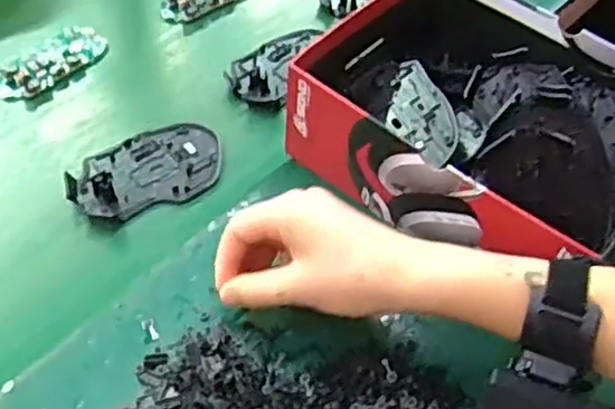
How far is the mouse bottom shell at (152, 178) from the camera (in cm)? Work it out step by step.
Opposite edges: (66, 197), (222, 148)
Physical size ≈ 12.3 cm
Size in the image = √((222 − 66)² + (197 − 148)²) = 164 px
Focal length ≈ 700 px
Distance = focal length × physical size ÷ size in the image = 700 × 12.3 ÷ 164 = 52.5 cm
